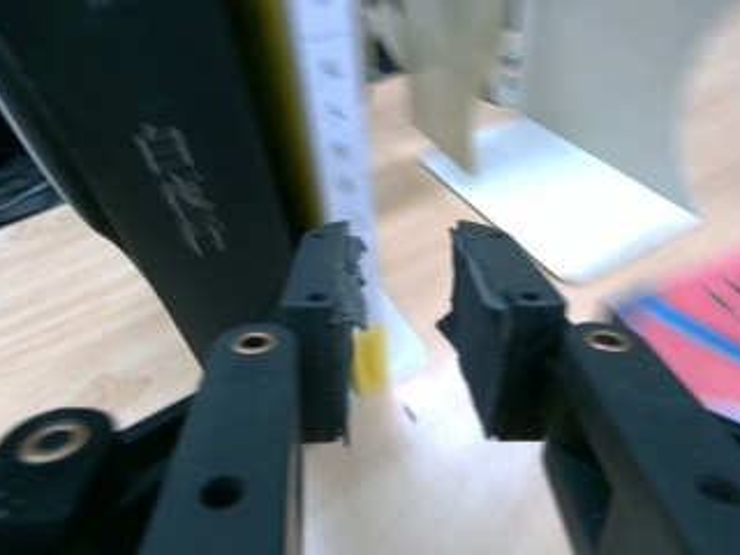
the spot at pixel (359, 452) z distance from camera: 0.189 metres
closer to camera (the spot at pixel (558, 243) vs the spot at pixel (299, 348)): the spot at pixel (299, 348)
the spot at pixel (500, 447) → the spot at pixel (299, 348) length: 0.129 metres
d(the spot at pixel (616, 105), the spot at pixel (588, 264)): 0.094 metres
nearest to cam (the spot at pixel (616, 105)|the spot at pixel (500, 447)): the spot at pixel (500, 447)
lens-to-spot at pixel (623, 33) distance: 0.244 metres
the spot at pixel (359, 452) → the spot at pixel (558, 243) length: 0.142 metres
